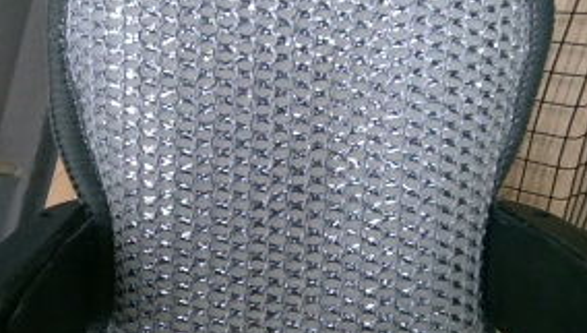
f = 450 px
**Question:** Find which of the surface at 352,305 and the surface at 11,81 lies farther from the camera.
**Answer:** The surface at 11,81.

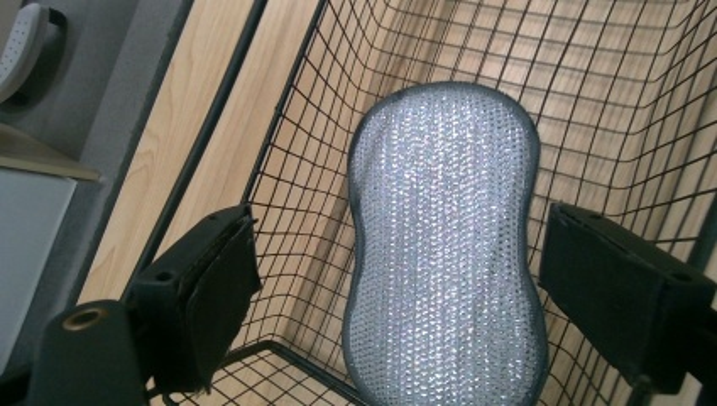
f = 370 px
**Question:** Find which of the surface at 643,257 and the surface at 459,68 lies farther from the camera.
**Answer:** The surface at 459,68.

